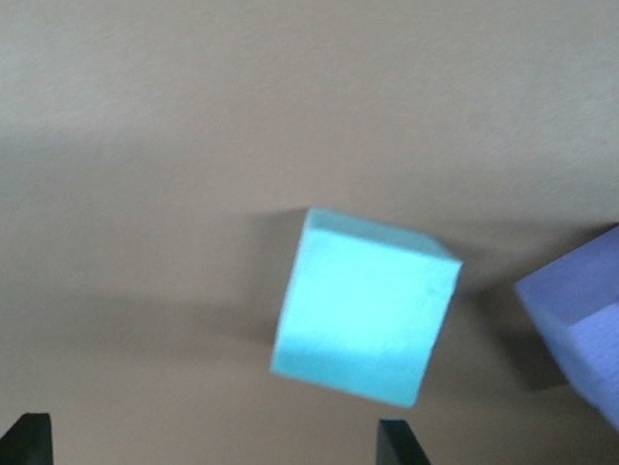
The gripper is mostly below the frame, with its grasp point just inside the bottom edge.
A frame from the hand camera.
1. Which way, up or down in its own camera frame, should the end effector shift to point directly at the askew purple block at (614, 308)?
up
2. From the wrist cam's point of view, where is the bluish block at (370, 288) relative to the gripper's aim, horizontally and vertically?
6 centimeters right, 4 centimeters up
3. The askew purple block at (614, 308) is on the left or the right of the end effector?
right
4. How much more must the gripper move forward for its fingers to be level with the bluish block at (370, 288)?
roughly 5 centimeters
